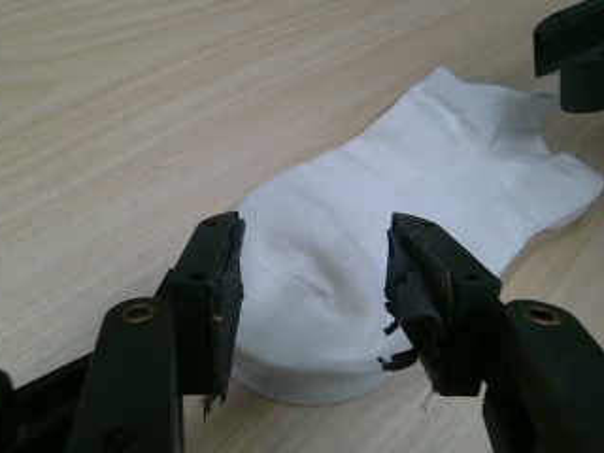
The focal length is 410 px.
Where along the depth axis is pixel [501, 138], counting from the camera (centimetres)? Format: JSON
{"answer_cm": 20.1}
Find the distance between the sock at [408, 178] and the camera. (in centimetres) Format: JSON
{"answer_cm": 17.8}
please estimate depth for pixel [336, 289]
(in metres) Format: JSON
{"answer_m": 0.130}
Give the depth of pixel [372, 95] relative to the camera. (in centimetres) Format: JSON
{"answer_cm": 20.9}
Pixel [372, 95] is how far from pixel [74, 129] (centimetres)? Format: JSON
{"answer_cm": 13.9}
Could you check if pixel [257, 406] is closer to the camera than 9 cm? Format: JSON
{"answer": false}
